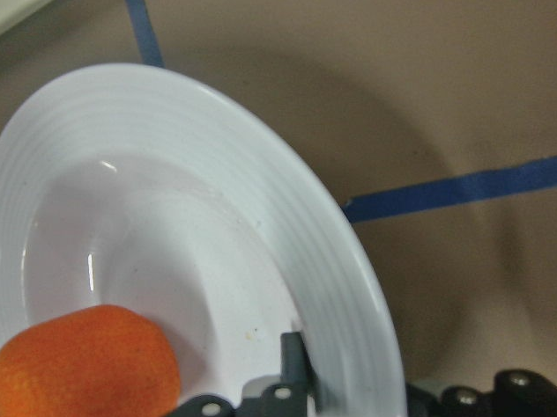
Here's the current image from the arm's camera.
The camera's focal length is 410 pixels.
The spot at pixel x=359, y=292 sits 11.1 centimetres from the camera.
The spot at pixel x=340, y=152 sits 15.1 centimetres from the camera.
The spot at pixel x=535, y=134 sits 12.6 centimetres from the camera.
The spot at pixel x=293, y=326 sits 14.8 centimetres from the camera.
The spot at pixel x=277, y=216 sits 11.9 centimetres from the camera.
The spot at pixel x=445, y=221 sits 14.2 centimetres from the camera.
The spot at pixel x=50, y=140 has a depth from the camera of 15.8 centimetres.
